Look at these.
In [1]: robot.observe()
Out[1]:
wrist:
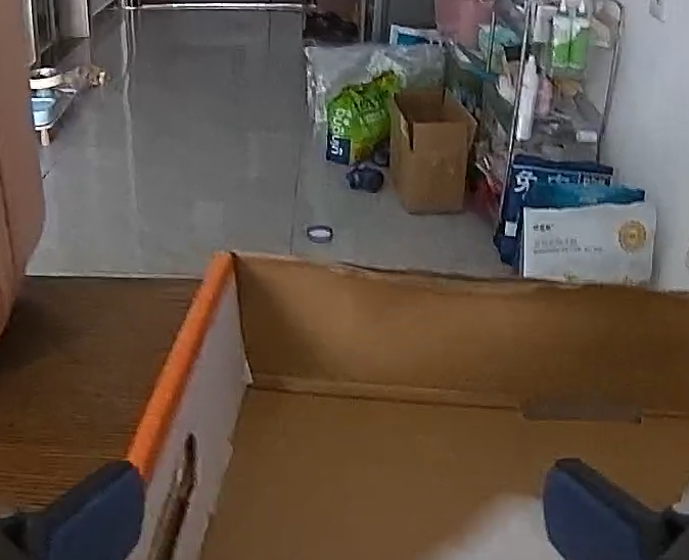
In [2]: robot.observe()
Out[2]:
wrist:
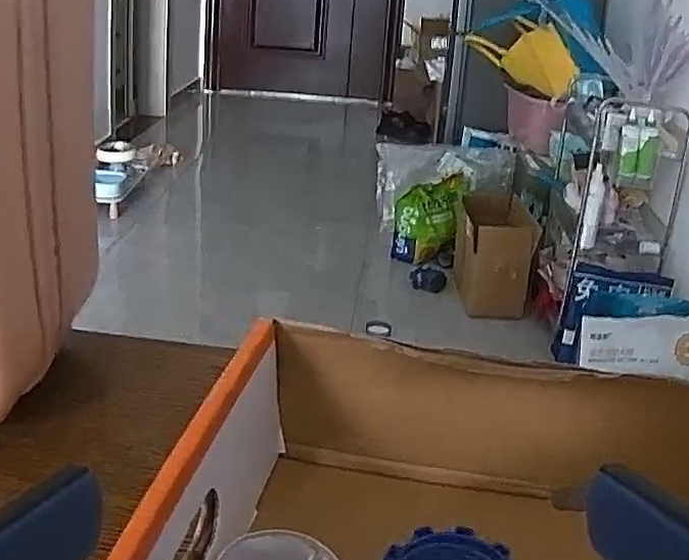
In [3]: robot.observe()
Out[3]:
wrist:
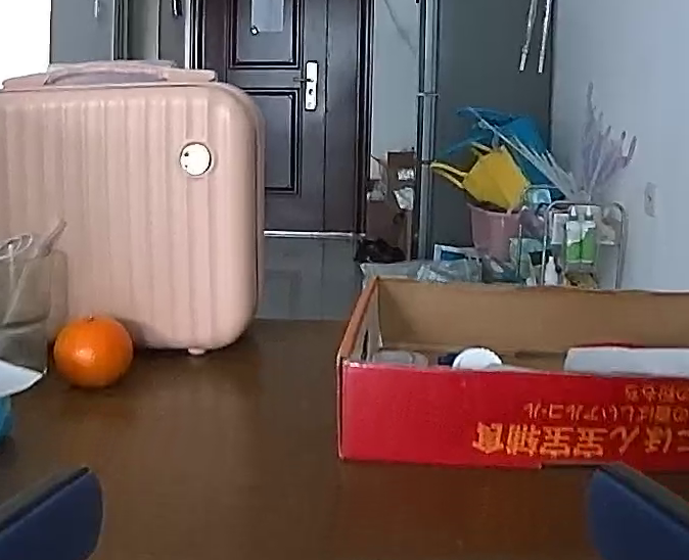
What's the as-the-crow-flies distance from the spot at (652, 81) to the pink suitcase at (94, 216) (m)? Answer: 1.79 m.
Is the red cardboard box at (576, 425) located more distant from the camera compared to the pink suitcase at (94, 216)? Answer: No.
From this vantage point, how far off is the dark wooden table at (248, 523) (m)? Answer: 0.41 m.
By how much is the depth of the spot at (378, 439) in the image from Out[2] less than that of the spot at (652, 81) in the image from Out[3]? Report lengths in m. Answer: 1.64 m.
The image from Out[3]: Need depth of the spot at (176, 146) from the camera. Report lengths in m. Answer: 0.61 m.
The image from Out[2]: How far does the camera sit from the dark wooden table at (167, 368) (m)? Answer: 0.39 m.
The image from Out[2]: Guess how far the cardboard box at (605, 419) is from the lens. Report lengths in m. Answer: 0.30 m.
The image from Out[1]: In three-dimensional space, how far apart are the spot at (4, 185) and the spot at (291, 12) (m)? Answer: 4.16 m.
